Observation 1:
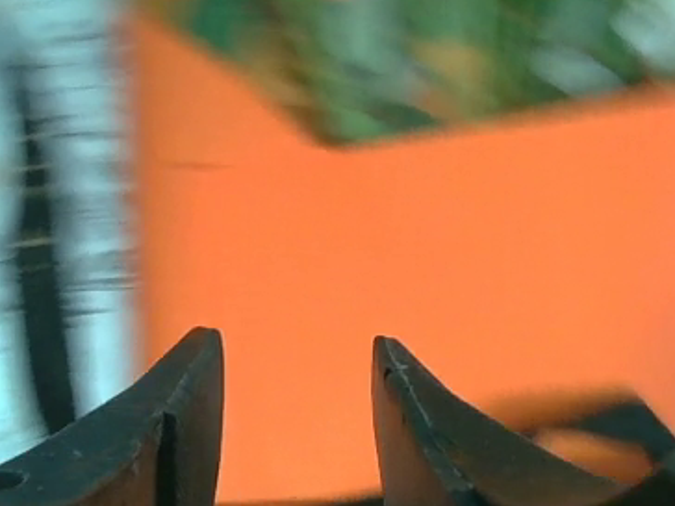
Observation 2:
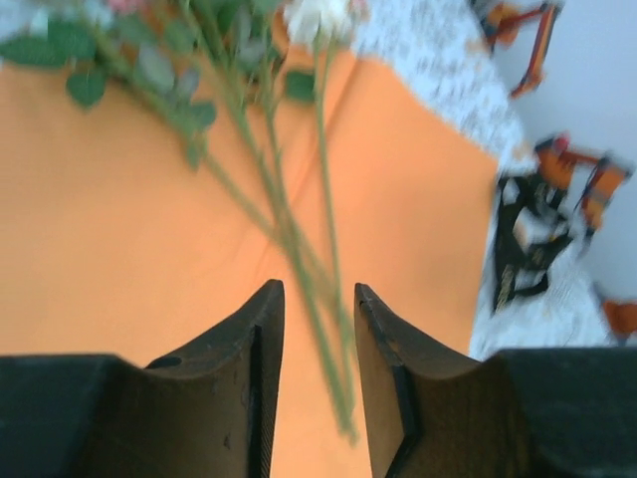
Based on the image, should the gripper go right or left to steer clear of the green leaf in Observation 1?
Right.

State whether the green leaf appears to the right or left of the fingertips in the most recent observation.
Left.

